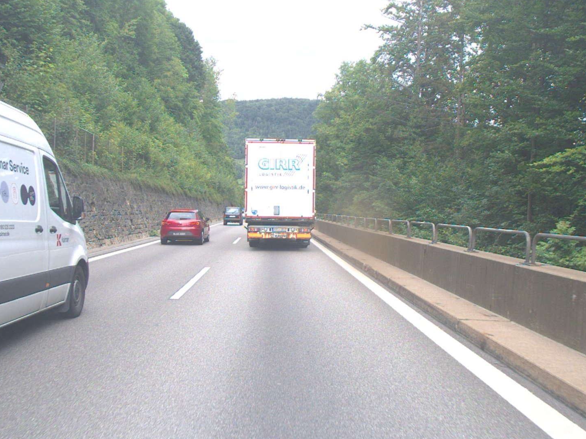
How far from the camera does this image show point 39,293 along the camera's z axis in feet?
24.5

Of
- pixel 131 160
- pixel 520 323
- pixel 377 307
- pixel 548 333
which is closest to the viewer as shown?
pixel 548 333

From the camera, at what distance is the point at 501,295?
357 inches

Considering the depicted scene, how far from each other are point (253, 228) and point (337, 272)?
790cm

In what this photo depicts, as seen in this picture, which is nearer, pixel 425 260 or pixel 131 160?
pixel 425 260

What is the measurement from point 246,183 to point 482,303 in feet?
45.8

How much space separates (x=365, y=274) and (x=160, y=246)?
1185cm

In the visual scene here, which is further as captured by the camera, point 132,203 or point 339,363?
point 132,203

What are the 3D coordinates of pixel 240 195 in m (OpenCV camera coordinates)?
(-1.83, -0.80, 23.18)

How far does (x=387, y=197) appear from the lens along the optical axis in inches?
1891

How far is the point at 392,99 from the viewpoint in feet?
175

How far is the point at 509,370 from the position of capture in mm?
6350

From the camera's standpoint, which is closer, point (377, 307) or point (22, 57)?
point (377, 307)

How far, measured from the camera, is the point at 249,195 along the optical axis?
23152 millimetres

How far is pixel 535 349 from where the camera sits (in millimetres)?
6581

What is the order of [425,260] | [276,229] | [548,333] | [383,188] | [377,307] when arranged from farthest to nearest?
1. [383,188]
2. [276,229]
3. [425,260]
4. [377,307]
5. [548,333]

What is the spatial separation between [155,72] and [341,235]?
160ft

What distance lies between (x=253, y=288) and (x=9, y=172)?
6.47 m

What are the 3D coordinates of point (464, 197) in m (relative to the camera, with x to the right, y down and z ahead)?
(7.57, -0.91, 29.04)

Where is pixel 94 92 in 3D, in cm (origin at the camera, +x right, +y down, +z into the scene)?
(-966, -591, 3190)

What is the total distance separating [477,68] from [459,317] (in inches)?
876

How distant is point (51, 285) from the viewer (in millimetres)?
7872

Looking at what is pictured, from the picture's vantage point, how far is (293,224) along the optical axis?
26.9 meters
